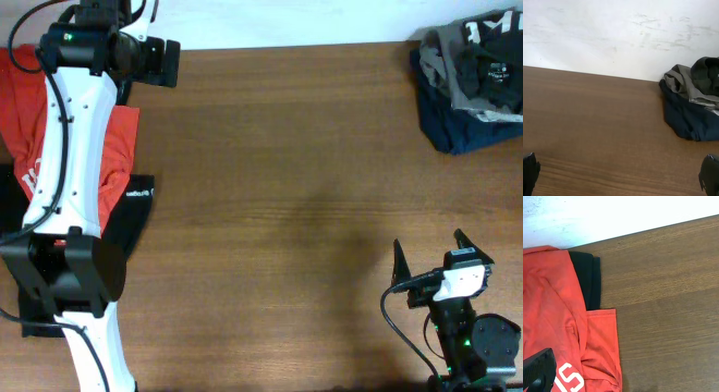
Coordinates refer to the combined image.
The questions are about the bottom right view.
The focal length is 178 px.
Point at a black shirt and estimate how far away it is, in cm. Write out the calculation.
Location: (588, 272)
Opposite edges: (583, 253), (600, 306)
Apparent size = sqrt((600 - 583)^2 + (306 - 253)^2) = 56 px
Actual size: about 11.7 cm
Distance = focal length * actual size / apparent size = 178 * 11.7 / 56 = 37.2 cm
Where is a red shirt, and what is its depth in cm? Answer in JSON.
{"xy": [527, 316], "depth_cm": 33.6}
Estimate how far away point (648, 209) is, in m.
0.31
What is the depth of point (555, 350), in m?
0.32
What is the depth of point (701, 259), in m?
0.35
